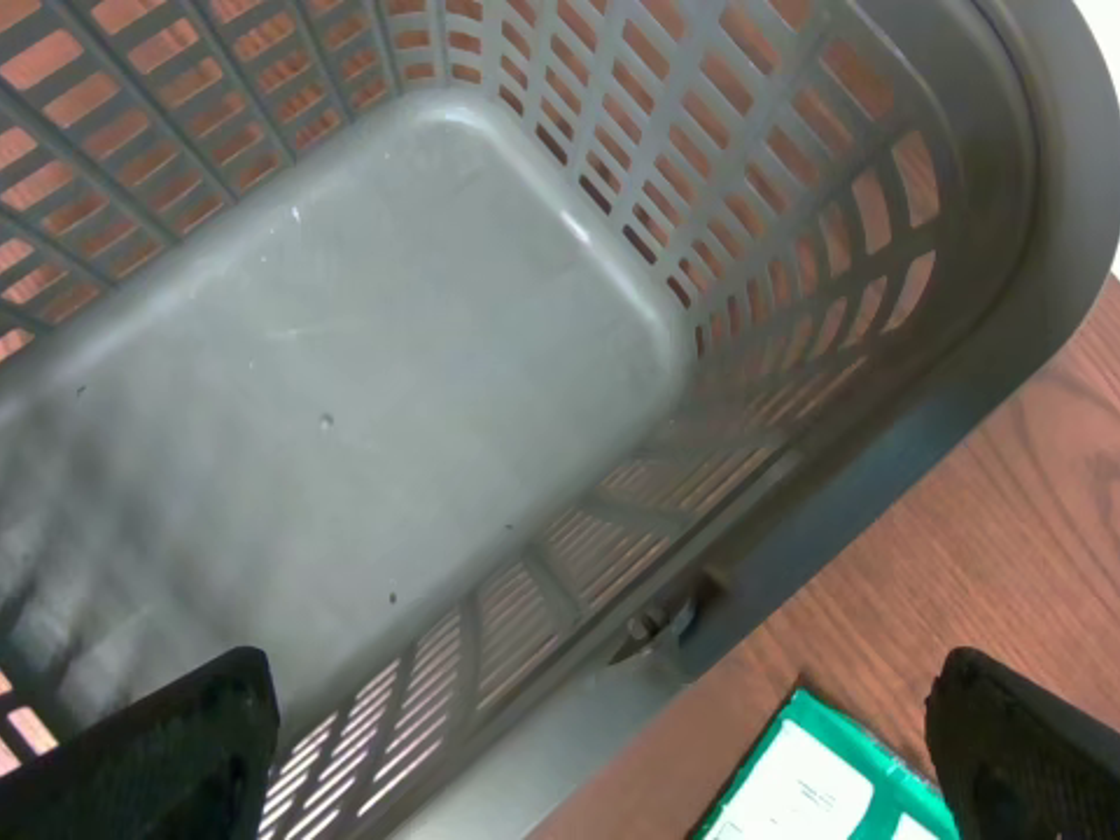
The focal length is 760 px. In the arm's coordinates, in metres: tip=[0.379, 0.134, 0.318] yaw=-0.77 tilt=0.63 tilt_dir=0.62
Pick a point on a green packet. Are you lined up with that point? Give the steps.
Green packet: at (820, 785)
Where the gripper would land if lowered vertically: (519, 579)
Gap right in the image ≈ 0.164 m
Gap up in the image ≈ -0.109 m
Image right, in the arm's axes = (cos(yaw), sin(yaw)) = (cos(-0.77), sin(-0.77)) = (0.718, -0.696)
Image up, in the arm's axes = (-sin(yaw), cos(yaw)) = (0.696, 0.718)
Move = gap right * image right + gap up * image up = 0.164 * (0.718, -0.696) + (-0.109) * (0.696, 0.718) = (0.042, -0.192) m
Target = tip + move = (0.379, 0.134) + (0.042, -0.192) = (0.421, -0.058) m
Distance to move = sqrt(0.042^2 + (-0.192)^2) = 0.197 m
Lined up (within 0.02 m)? 0.197 >= 0.02, so no
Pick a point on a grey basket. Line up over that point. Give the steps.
Grey basket: at (379, 430)
Where the gripper would land if lowered vertically: (519, 579)
Gap right in the image ≈ -0.077 m
Gap up in the image ≈ 0.078 m
Image right, in the arm's axes = (cos(yaw), sin(yaw)) = (cos(-0.77), sin(-0.77)) = (0.718, -0.696)
Image up, in the arm's axes = (-sin(yaw), cos(yaw)) = (0.696, 0.718)
Move = gap right * image right + gap up * image up = -0.077 * (0.718, -0.696) + 0.078 * (0.696, 0.718) = (-0.001, 0.110) m
Target = tip + move = (0.379, 0.134) + (-0.001, 0.110) = (0.378, 0.244) m
Distance to move = sqrt((-0.001)^2 + 0.110^2) = 0.110 m
Lined up before moving (within 0.02 m)? 0.110 >= 0.02, so no
